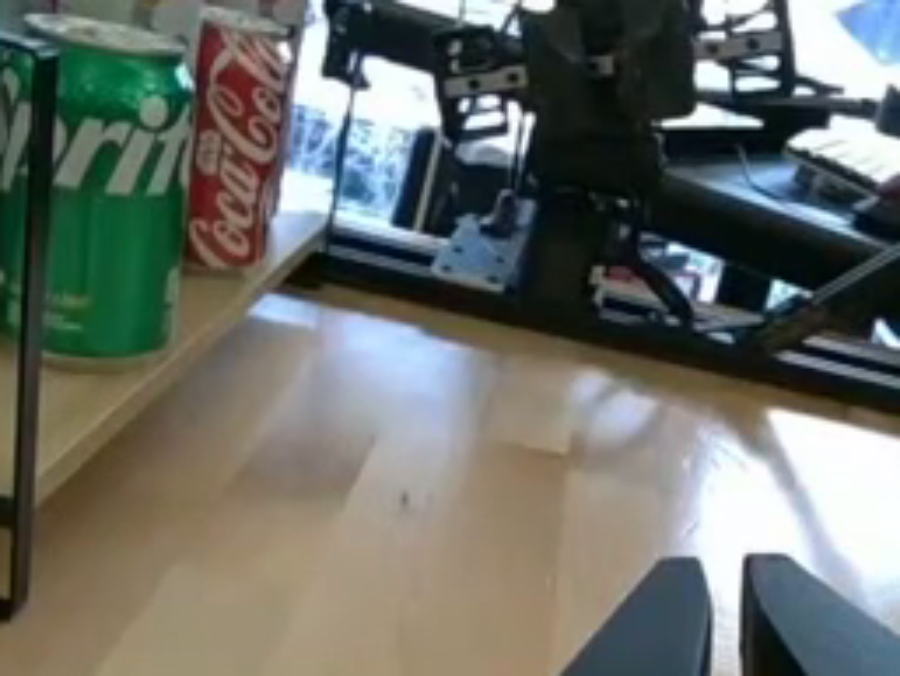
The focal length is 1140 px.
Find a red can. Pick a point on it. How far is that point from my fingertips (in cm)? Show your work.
Where the fingertips would meet: at (714, 603), depth ≈ 11.0 cm
Red can: at (243, 47), depth ≈ 52.9 cm
Ahead = object depth − fingertip depth = 52.9 − 11.0 = 41.9 cm
Right of the fingertips ≈ -18.1 cm
Down from the fingertips ≈ -18.6 cm
Total distance = √(ahead² + right² + down²) = √(41.9² + (-18.1)² + (-18.6)²) = 49.3 cm
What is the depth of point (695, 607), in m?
0.093
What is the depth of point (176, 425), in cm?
50.7
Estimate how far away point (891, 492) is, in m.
0.647
